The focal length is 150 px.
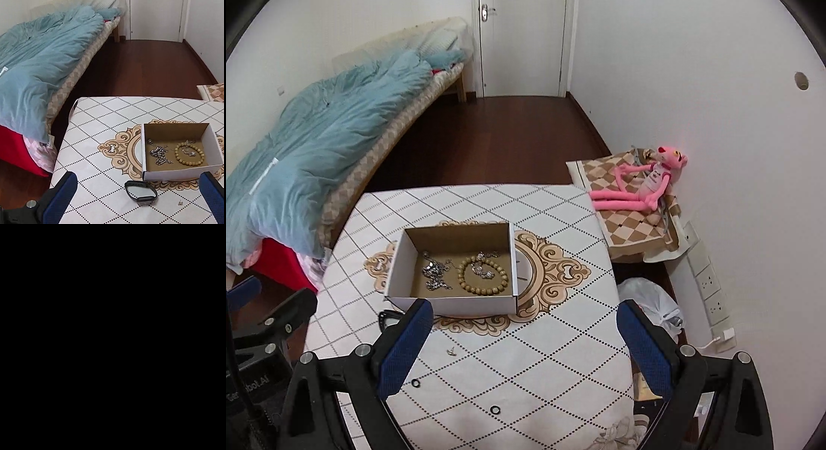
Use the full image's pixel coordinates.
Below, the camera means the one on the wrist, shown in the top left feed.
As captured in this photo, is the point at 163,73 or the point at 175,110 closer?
the point at 175,110

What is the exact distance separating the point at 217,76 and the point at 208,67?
24.5cm

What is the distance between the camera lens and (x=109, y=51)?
198.8 centimetres

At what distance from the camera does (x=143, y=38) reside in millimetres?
2211

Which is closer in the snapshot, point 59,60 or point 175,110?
point 175,110

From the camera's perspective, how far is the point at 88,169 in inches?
13.83

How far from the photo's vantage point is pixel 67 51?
0.675m

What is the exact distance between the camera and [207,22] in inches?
46.57

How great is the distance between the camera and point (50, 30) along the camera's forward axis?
132.8 cm

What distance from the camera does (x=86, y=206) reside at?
0.928 feet

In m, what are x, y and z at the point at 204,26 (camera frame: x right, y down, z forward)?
(1.012, -1.053, 1.285)

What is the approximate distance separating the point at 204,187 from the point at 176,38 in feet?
8.470

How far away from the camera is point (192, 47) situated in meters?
1.753

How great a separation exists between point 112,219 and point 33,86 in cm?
44.8

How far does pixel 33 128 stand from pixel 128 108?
1.038ft

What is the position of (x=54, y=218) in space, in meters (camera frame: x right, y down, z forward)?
(-0.039, 0.062, 0.069)
